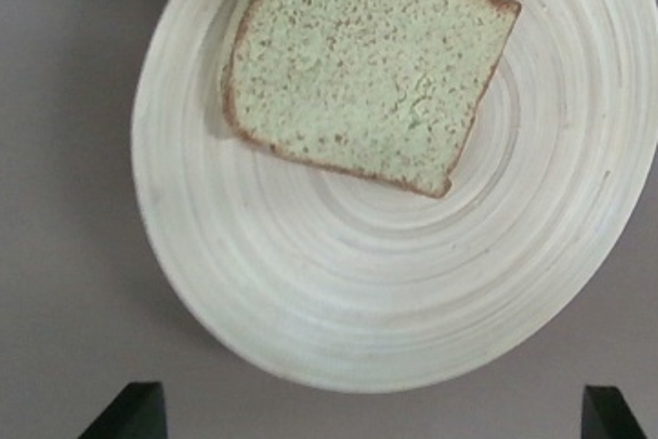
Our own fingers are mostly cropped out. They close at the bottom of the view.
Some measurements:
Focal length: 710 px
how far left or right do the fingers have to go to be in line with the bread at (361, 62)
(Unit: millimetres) left by 18
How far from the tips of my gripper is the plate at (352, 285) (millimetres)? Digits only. 249
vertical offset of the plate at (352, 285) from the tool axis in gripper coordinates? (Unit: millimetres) down by 32
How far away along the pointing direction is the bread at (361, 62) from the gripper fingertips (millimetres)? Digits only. 193
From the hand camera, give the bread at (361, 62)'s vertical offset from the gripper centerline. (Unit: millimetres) up by 94
